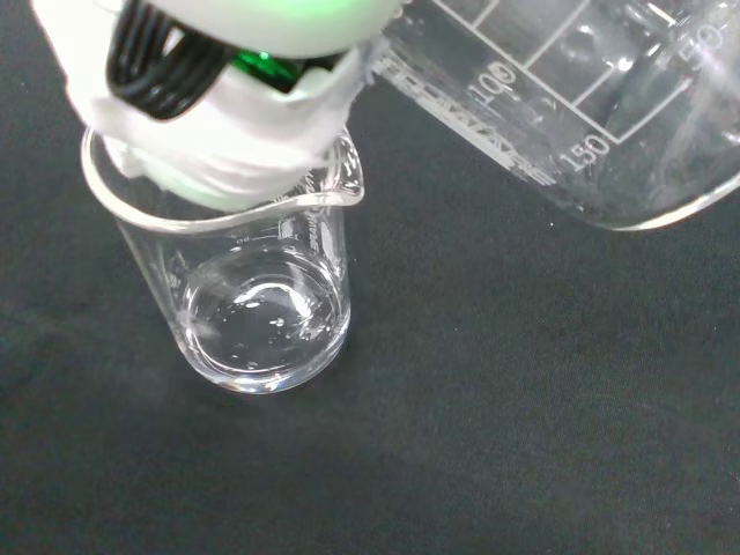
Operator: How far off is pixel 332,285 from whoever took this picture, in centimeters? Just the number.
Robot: 24.2
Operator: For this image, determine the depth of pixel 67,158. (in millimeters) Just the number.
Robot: 317
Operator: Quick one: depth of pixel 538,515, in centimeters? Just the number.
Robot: 22.5
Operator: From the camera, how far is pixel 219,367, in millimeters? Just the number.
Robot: 237
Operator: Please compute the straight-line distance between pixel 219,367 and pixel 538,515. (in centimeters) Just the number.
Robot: 11.4
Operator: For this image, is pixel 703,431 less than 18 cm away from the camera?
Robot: no
